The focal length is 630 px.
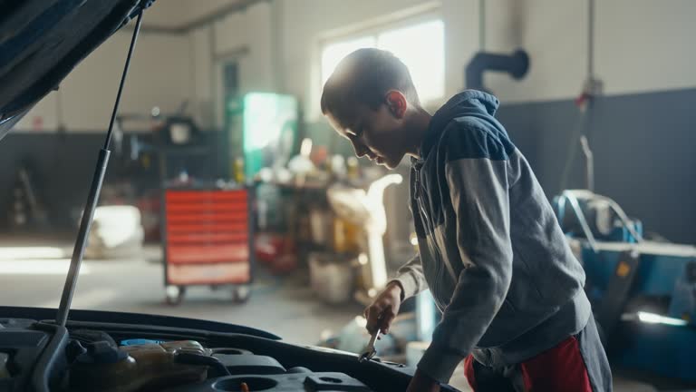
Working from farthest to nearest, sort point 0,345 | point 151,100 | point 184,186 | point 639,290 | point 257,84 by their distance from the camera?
1. point 151,100
2. point 257,84
3. point 184,186
4. point 639,290
5. point 0,345

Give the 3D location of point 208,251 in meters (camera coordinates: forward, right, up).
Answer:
(4.82, -1.06, -0.43)

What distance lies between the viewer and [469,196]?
938 millimetres

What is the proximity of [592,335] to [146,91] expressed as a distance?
31.9 ft

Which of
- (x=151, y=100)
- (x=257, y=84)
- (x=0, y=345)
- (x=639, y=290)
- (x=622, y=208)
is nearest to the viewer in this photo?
(x=0, y=345)

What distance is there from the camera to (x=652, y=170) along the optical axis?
3.78 metres

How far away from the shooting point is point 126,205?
8461mm

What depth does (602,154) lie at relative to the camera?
4055 millimetres

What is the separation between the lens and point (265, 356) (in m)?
1.14

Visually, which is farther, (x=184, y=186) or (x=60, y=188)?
(x=60, y=188)

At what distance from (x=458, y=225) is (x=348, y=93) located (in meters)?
0.32

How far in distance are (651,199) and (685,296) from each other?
102cm

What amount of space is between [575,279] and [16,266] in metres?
6.44

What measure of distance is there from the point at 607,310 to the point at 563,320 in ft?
7.38

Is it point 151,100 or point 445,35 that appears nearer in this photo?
point 445,35

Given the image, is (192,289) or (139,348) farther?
(192,289)

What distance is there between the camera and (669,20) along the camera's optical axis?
11.6ft

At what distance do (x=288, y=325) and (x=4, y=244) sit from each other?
5.35 m

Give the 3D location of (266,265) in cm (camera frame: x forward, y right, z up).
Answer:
(624, -80, -69)

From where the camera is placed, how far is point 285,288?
537 centimetres

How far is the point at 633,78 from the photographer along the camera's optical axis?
12.4 feet

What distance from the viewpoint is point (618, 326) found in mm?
3205

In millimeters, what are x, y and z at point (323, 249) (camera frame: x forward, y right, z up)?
(6074, -240, -511)
